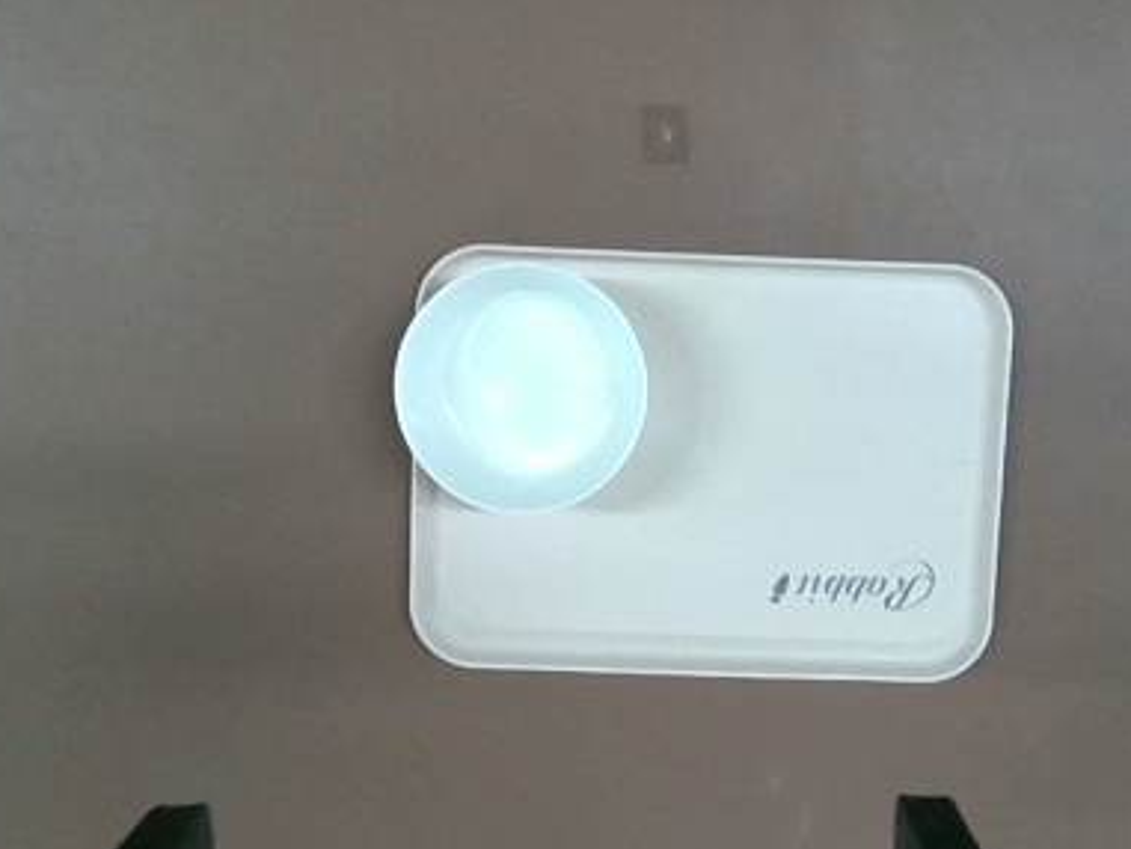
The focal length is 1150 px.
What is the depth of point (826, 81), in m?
0.59
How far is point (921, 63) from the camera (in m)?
0.59
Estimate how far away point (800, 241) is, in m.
0.59
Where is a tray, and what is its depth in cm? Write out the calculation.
Pixel: (862, 405)
Opposite edges: (702, 675), (717, 260)
Apparent size = √((717 − 702)² + (675 − 260)²) = 415 px
Actual size ≈ 21.9 cm
Depth = focal length × actual size ÷ apparent size = 1150 × 21.9 ÷ 415 = 60.7 cm
